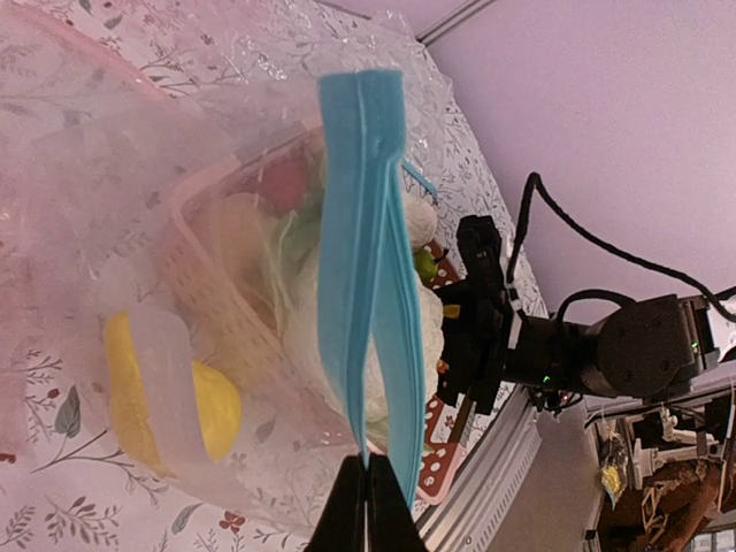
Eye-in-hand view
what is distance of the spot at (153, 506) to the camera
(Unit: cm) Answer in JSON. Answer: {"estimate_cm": 20.0}
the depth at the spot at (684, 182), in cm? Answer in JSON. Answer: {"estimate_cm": 59.3}
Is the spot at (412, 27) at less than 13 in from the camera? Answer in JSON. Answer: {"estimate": false}
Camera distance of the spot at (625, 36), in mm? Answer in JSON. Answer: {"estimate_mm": 586}
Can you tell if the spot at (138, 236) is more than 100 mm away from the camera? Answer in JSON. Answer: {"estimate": true}
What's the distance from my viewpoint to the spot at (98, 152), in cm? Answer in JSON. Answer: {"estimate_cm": 24.4}
